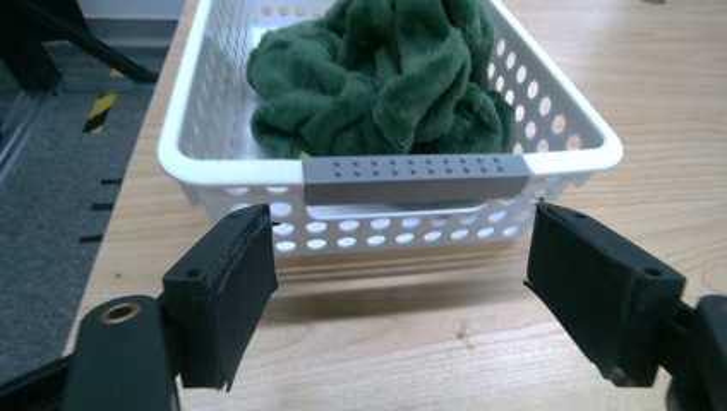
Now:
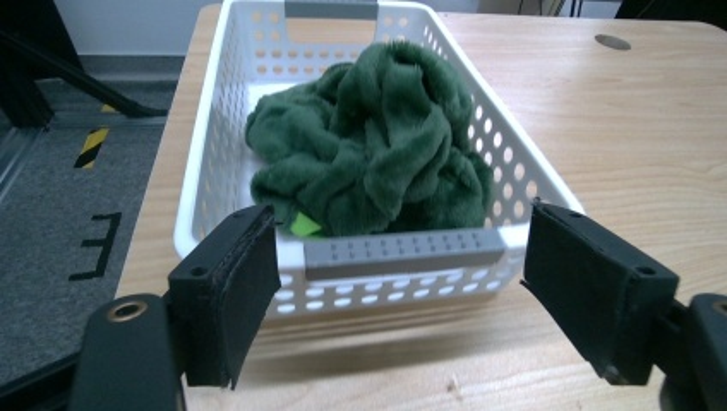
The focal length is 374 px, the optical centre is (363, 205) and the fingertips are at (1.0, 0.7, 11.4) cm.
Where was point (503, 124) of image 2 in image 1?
[528, 55]
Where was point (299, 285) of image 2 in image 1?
[299, 217]
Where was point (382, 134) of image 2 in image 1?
[394, 62]
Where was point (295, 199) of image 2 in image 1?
[298, 136]
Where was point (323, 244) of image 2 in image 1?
[324, 161]
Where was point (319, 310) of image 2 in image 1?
[322, 251]
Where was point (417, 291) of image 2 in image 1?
[428, 234]
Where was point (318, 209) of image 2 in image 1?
[322, 145]
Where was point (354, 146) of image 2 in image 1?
[362, 78]
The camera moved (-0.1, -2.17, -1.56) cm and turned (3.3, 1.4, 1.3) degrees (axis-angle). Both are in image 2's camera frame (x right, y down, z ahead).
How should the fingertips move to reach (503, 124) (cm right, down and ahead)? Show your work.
In image 1: (528, 55)
Lens distortion: small
With the camera's turn undone = (528, 55) rotated by (-3.3, -1.4, -1.3) degrees = (511, 77)
Parallax in y = 77 − 124 = -47 px
Pixels from centre = 77 − 205 = -128 px
Depth = (focal length × move down − pixels from centre × move ahead) ÷ parallax = (374 × (-2.17) − (-128) × (-1.56)) ÷ (-47) = (-811.58 − 199.68) ÷ (-47) = -1011.26 ÷ (-47) = 21.5 cm
Right of the camera = (x − centre x) × depth ÷ focal length = (503 − 363) × 21.5 ÷ 374 = 8.0 cm
Down from the camera = (y − centre y) × depth ÷ focal length = (124 − 205) × 21.5 ÷ 374 = -4.7 cm
From the fingertips = (right, down, depth) − fingertips = (8.0, -4.7, 21.5) − (1.0, 0.7, 11.4) = (7.0, -5.4, 10.1) cm
Between the fingers? no
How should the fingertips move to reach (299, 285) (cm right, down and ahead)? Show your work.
In image 1: (299, 217)
Lens distortion: small
With the camera's turn undone = (299, 217) rotated by (-3.3, -1.4, -1.3) degrees = (290, 240)
Parallax in y = 240 − 285 = -45 px
Pixels from centre = 240 − 205 = 35 px
Depth = (focal length × move down − pixels from centre × move ahead) ÷ parallax = (374 × (-2.17) − 35 × (-1.56)) ÷ (-45) = (-811.58 − (-54.6)) ÷ (-45) = -756.98 ÷ (-45) = 16.8 cm
Right of the camera = (x − centre x) × depth ÷ focal length = (299 − 363) × 16.8 ÷ 374 = -2.9 cm
Down from the camera = (y − centre y) × depth ÷ focal length = (285 − 205) × 16.8 ÷ 374 = 3.6 cm
From the fingertips = (right, down, depth) − fingertips = (-2.9, 3.6, 16.8) − (1.0, 0.7, 11.4) = (-3.9, 2.9, 5.4) cm
Between the fingers? no
